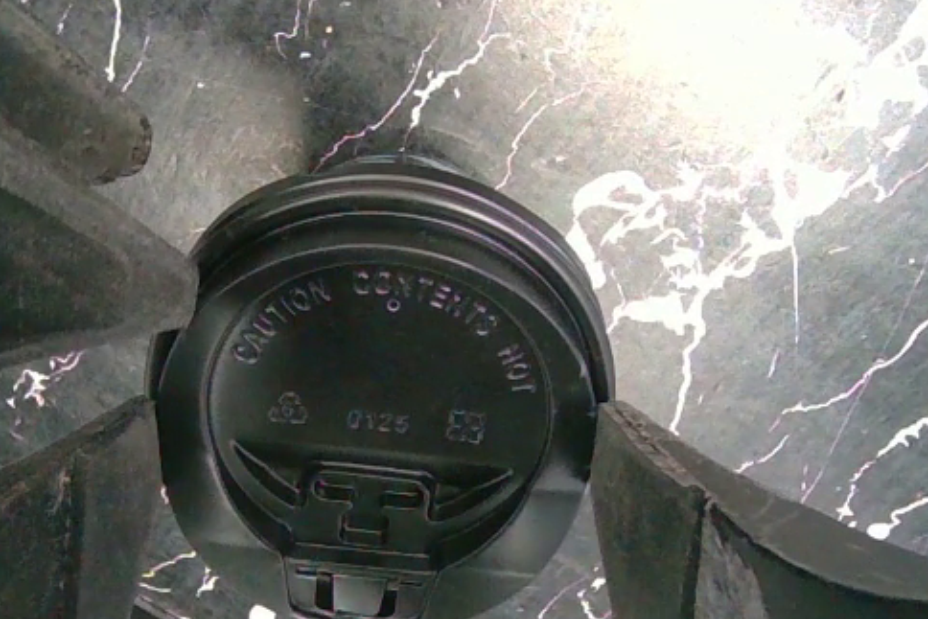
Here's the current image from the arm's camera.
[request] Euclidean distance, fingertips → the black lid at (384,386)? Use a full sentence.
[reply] The black lid at (384,386) is located 1.0 centimetres from the end effector's fingertips.
